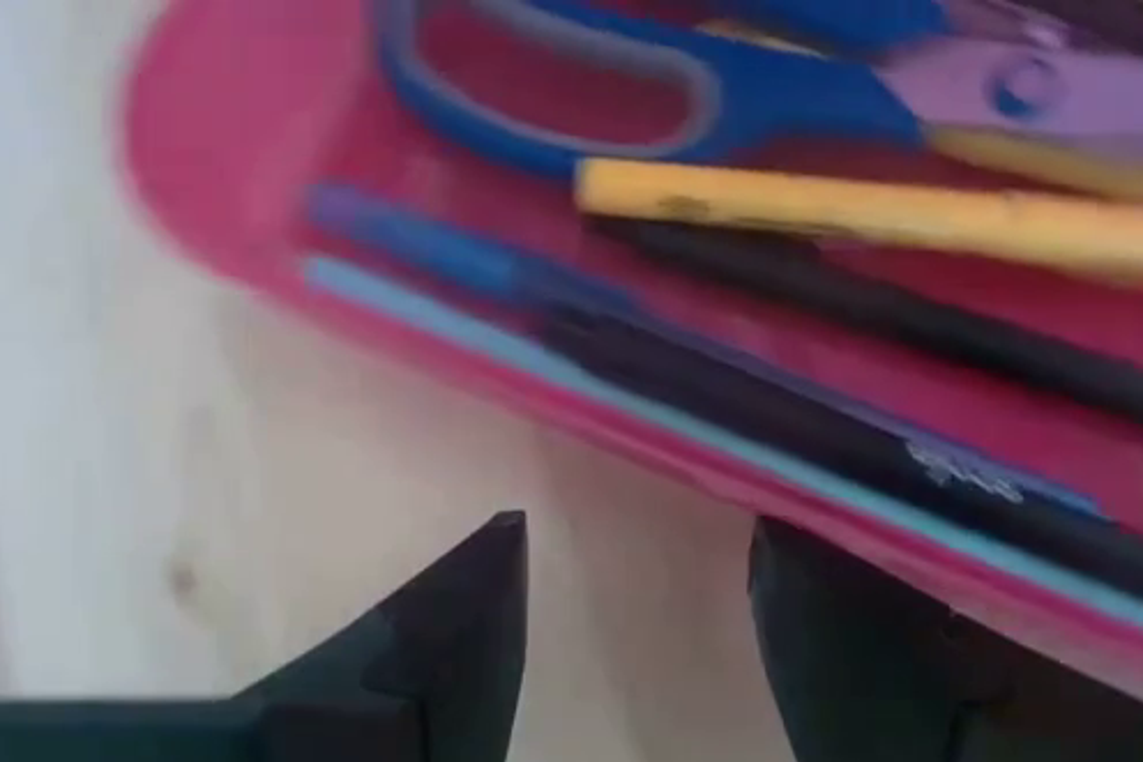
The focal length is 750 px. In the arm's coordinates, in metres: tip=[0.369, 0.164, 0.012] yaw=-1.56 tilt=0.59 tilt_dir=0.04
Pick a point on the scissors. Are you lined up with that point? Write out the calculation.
Scissors: pixel (1125, 107)
Where the gripper would land: (644, 550)
Error right in the image ≈ 0.077 m
Error up in the image ≈ 0.069 m
Image right, in the arm's axes = (cos(yaw), sin(yaw)) = (cos(-1.56), sin(-1.56)) = (0.011, -1.000)
Image up, in the arm's axes = (-sin(yaw), cos(yaw)) = (1.000, 0.011)
Move = error right * image right + error up * image up = 0.077 * (0.011, -1.000) + 0.069 * (1.000, 0.011) = (0.070, -0.076) m
Target = tip + move = (0.369, 0.164) + (0.070, -0.076) = (0.439, 0.088) m
Length of the move = sqrt(0.070^2 + (-0.076)^2) = 0.103 m
Lined up (within 0.02 m)? 0.103 >= 0.02, so no
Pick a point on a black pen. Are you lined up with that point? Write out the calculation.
Black pen: pixel (768, 265)
Where the gripper would land: (644, 550)
Error right in the image ≈ 0.020 m
Error up in the image ≈ 0.045 m
Image right, in the arm's axes = (cos(yaw), sin(yaw)) = (cos(-1.56), sin(-1.56)) = (0.011, -1.000)
Image up, in the arm's axes = (-sin(yaw), cos(yaw)) = (1.000, 0.011)
Move = error right * image right + error up * image up = 0.020 * (0.011, -1.000) + 0.045 * (1.000, 0.011) = (0.045, -0.020) m
Target = tip + move = (0.369, 0.164) + (0.045, -0.020) = (0.414, 0.144) m
Length of the move = sqrt(0.045^2 + (-0.020)^2) = 0.049 m
Lined up (within 0.02 m)? 0.049 >= 0.02, so no
